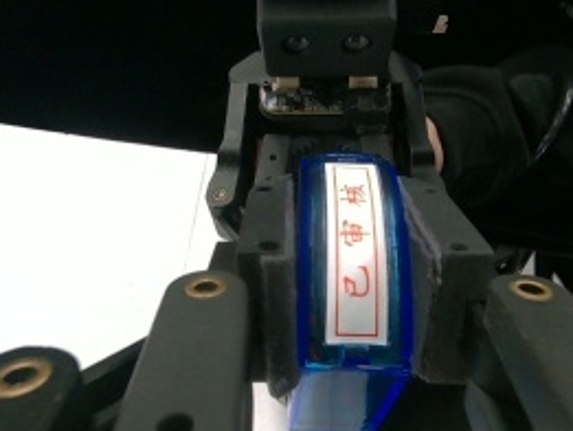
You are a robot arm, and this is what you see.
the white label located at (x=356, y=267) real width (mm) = 12
